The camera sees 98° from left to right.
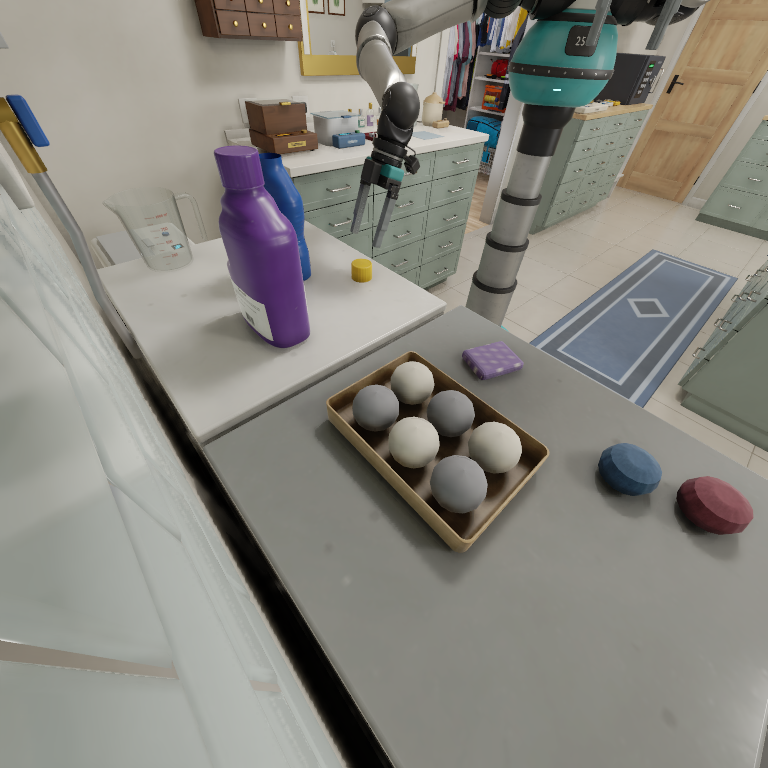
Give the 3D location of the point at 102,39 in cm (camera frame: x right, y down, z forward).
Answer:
(-92.4, -113.1, 109.1)

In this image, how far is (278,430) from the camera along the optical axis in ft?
1.584

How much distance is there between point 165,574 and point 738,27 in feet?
18.798

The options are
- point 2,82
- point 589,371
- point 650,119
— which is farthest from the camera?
point 650,119

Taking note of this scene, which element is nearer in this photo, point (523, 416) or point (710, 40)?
point (523, 416)

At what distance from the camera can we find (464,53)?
3542mm

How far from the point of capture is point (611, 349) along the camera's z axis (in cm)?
199.8

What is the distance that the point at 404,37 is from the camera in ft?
2.339

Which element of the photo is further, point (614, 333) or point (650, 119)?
point (650, 119)

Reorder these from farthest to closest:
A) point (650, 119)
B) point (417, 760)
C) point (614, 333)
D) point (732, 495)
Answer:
point (650, 119) → point (614, 333) → point (732, 495) → point (417, 760)

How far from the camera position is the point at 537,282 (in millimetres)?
2526

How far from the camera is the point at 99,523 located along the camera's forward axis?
95 mm

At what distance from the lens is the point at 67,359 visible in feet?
0.580

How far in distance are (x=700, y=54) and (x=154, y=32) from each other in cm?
506.2

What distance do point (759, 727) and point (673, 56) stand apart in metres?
5.628

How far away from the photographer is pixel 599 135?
2.763m

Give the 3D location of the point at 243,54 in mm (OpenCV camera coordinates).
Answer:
(-569, -1333, 1344)

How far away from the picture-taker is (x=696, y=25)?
3308 millimetres

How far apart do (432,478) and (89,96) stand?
5.589ft

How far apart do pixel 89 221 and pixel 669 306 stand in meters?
3.367

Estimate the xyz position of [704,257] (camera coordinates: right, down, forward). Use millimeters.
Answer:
(2867, -1132, 2972)

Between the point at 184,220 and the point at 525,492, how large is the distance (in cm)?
179.6

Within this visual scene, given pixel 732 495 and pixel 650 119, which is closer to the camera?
pixel 732 495
